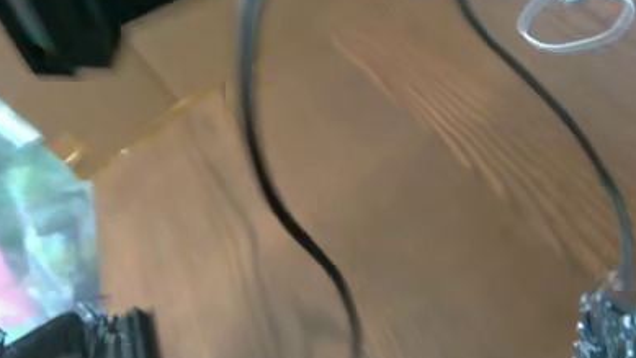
quick q: the point at (630,80) farther from cam than the point at (416,35)?
[a] Yes [b] No
-> b
Which is nearer to the camera, would you say: the point at (139,92) or the point at (623,80)?
[a] the point at (139,92) [b] the point at (623,80)
-> b
Estimate the camera's range to the point at (277,357).
[a] 24 cm [b] 11 cm [c] 51 cm
-> c
